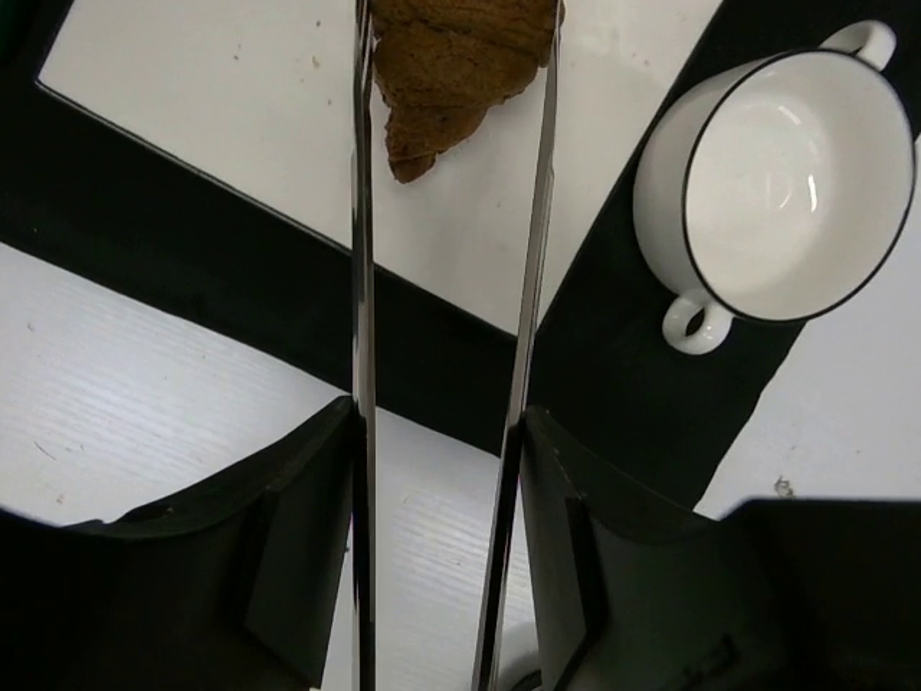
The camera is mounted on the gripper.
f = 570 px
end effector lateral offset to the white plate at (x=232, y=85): 8.5 centimeters left.
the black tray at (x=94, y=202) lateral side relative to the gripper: Left.
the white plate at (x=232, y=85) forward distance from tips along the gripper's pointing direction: 13.7 centimeters.
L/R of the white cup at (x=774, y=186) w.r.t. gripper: Right.
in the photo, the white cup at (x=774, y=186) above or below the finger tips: Above.
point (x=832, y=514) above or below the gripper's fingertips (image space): Below.
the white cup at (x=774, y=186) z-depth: 26.3 centimeters.
